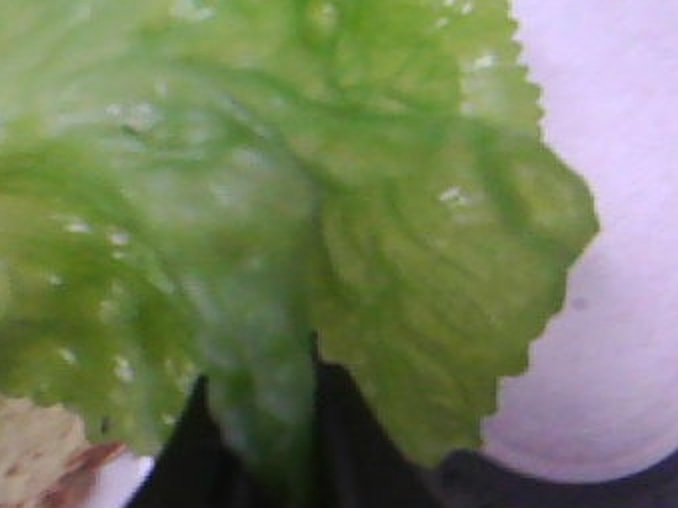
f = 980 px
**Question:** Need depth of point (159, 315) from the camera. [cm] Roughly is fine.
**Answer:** Somewhere near 12 centimeters.

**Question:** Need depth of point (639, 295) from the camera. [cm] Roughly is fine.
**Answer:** Somewhere near 23 centimeters.

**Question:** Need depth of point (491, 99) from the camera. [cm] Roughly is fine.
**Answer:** Somewhere near 14 centimeters.

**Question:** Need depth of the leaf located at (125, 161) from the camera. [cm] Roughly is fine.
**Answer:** Somewhere near 11 centimeters.

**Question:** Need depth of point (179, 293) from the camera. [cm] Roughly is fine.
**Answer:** Somewhere near 11 centimeters.

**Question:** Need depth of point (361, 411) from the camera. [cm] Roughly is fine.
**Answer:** Somewhere near 10 centimeters.

